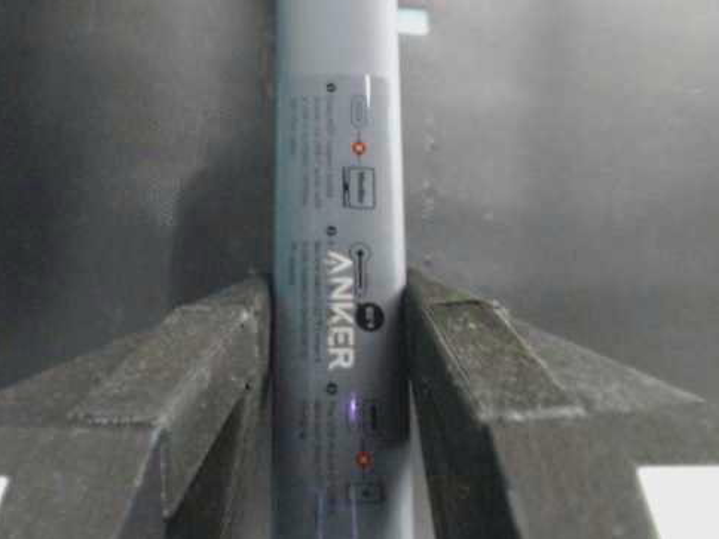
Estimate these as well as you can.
pixel column 667, row 88 distance from viewpoint:
0.197 meters
pixel column 477, row 190 distance from viewpoint:
0.187 meters
measured distance the hub at pixel column 337, row 202 to pixel column 158, row 270:
0.041 meters
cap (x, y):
Not in this picture
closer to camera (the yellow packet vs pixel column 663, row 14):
No yellow packet visible
